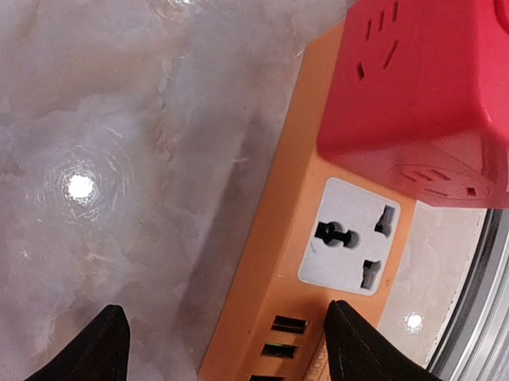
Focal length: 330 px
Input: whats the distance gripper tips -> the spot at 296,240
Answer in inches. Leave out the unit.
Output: 1.3
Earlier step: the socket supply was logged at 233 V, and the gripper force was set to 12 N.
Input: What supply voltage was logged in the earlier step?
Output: The supply voltage was logged at 233 V.
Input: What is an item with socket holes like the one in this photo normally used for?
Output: It is normally used to supply electricity to devices that are plugged into it.
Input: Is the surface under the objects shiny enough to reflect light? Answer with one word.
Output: Yes
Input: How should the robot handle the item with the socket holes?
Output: Grip it firmly by its outer sides and keep metal parts and liquids away from the socket holes.
